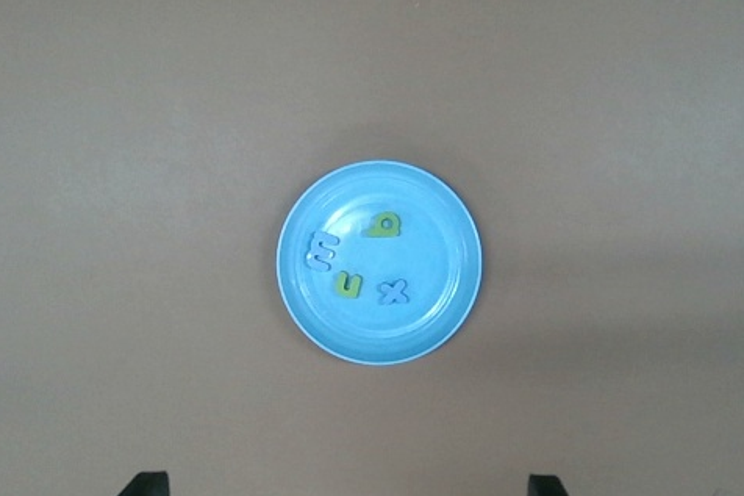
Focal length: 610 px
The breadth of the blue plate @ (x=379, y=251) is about 20 centimeters.
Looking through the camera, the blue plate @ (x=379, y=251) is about 61 centimeters away.
